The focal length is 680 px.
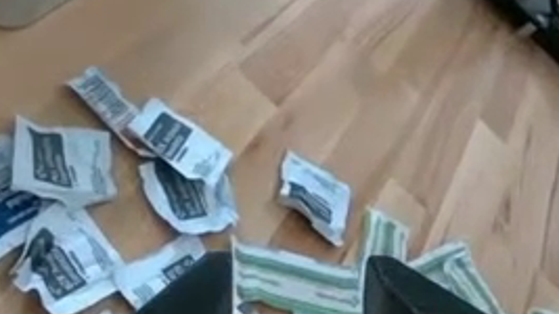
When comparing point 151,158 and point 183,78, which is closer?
point 151,158

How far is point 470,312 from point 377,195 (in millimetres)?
370

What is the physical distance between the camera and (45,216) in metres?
0.300

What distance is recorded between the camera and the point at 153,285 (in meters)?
0.317

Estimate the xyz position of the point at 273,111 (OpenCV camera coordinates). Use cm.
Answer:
(-0.5, -2.9, 43.6)

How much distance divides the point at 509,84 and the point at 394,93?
0.172 m

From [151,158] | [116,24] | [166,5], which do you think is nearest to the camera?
[151,158]

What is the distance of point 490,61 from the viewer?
64.9 cm

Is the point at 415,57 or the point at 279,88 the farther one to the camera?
the point at 415,57

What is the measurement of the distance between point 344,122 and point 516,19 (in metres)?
0.350

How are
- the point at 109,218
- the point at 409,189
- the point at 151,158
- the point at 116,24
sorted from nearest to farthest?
1. the point at 109,218
2. the point at 151,158
3. the point at 116,24
4. the point at 409,189

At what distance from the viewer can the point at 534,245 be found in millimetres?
527

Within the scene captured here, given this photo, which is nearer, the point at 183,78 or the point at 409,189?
the point at 183,78

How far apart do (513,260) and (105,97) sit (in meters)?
0.317

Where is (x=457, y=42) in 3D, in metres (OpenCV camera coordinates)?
(0.162, -0.104, 0.633)

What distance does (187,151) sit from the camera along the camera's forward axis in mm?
367

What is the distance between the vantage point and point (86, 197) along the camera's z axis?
0.318 m

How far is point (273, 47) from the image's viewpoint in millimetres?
472

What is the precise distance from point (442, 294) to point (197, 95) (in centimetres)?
32.7

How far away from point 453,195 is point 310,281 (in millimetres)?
171

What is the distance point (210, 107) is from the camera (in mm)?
405

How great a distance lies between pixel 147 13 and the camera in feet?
1.368

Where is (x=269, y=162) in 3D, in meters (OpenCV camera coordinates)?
(-0.007, 0.003, 0.408)
